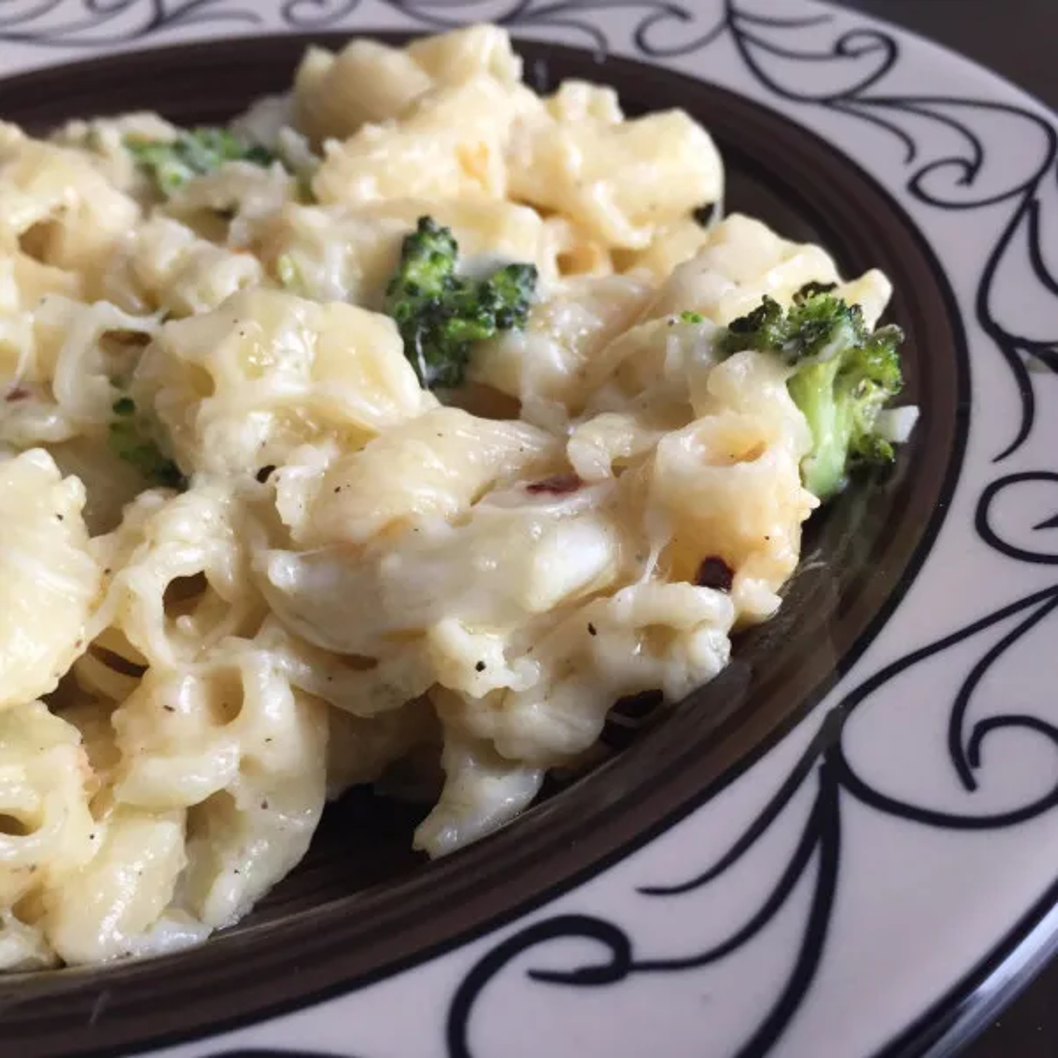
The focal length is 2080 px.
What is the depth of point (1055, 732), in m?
0.267
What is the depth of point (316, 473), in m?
0.305
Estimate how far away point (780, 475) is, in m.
0.293
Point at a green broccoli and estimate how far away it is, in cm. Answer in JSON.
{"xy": [829, 378], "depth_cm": 31.1}
